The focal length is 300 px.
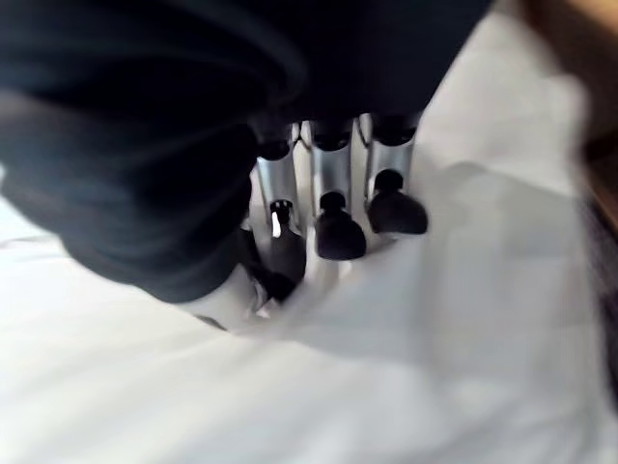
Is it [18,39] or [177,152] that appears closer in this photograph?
[18,39]

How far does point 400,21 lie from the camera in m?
0.064

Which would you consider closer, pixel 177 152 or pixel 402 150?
pixel 177 152

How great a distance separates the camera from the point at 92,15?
0.041m

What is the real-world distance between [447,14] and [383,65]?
1.6 cm

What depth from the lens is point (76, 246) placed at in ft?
0.264

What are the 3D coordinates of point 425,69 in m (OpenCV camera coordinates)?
(0.034, -0.046, 0.079)

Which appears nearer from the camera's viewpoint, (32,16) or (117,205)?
(32,16)

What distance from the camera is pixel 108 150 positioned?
5.7 cm

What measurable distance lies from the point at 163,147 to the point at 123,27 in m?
0.021

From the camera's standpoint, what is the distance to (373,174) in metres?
0.144

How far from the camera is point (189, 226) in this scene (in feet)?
0.256

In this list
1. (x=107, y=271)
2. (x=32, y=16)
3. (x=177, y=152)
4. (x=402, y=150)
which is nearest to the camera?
(x=32, y=16)

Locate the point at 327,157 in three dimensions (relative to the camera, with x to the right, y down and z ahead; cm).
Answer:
(1.5, -3.9, 13.3)

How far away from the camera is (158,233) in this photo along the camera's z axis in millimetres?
75

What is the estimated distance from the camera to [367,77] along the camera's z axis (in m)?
0.079

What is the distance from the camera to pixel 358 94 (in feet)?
0.275

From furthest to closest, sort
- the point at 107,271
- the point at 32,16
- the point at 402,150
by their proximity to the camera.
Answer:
the point at 402,150, the point at 107,271, the point at 32,16

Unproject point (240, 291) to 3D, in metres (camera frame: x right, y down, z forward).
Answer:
(-0.025, 0.021, 0.140)

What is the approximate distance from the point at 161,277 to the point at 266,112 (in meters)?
0.056

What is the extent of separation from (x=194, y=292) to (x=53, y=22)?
0.091 metres

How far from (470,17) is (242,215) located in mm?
78
